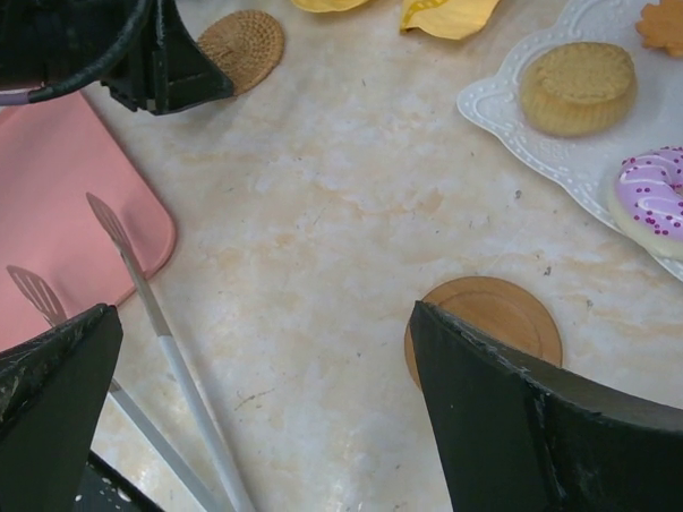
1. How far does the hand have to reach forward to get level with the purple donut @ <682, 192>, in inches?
Approximately 4.5 inches.
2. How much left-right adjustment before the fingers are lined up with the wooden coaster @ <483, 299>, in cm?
13.4 centimetres right.
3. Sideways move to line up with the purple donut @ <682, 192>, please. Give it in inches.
9.0 inches right.
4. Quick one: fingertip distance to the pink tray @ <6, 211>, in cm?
Approximately 44.7 centimetres.
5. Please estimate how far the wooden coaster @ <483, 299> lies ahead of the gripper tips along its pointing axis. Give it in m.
Approximately 0.092 metres.
